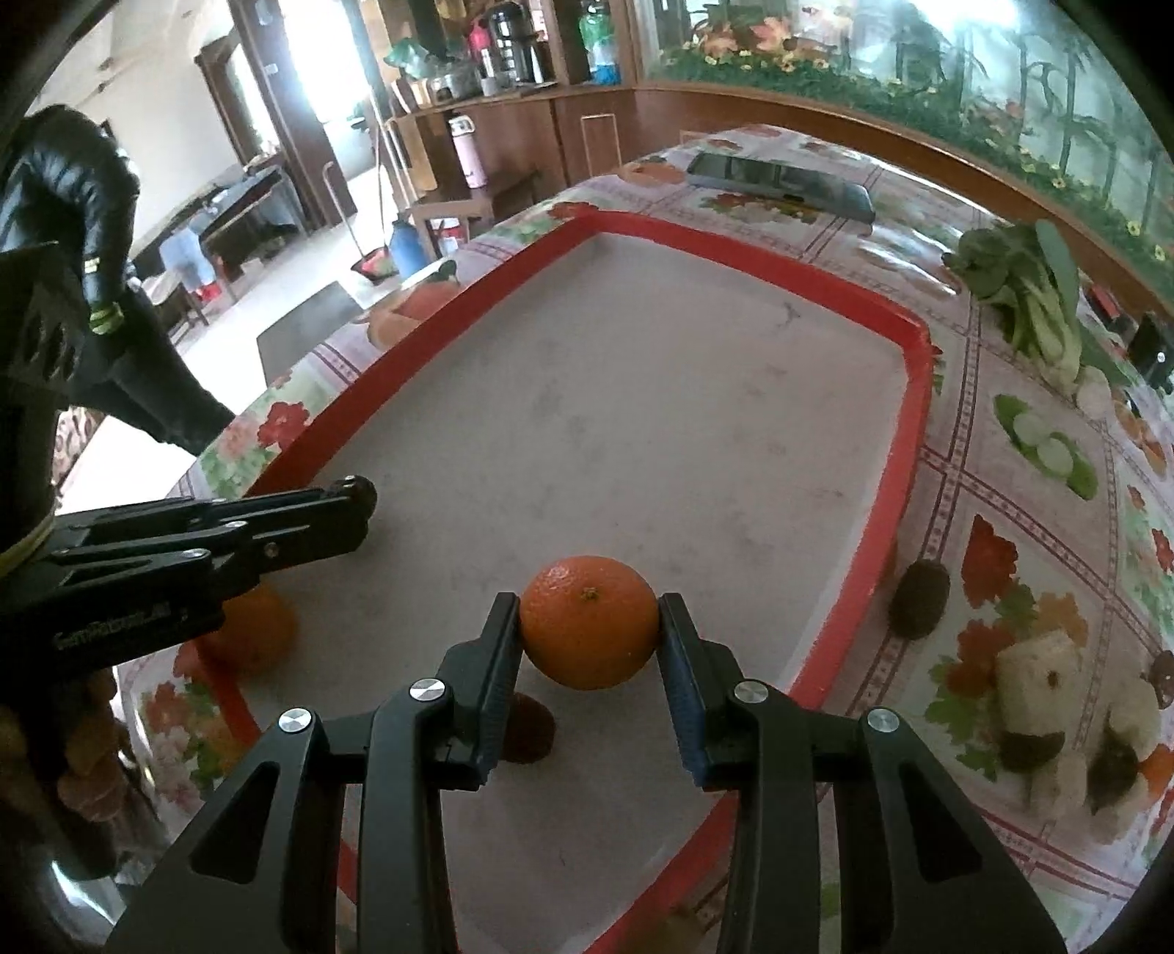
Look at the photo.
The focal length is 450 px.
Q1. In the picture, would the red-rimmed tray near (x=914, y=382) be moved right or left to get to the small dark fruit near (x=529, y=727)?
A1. Left.

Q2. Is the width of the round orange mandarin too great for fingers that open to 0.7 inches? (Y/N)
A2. Y.

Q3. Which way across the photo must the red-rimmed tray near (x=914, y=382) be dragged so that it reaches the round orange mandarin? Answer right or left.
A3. Left.

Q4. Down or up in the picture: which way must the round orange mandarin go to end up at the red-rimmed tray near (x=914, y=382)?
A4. Up.

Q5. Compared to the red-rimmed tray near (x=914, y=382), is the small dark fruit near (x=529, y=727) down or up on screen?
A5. Down.

